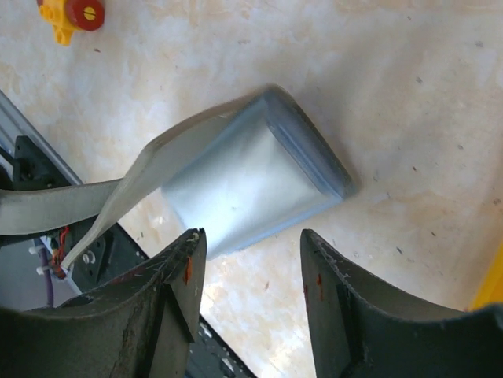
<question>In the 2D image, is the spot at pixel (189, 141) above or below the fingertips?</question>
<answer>Above</answer>
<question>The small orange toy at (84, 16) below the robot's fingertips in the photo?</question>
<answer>No</answer>
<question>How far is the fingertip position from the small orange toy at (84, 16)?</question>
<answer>About 9.6 inches</answer>
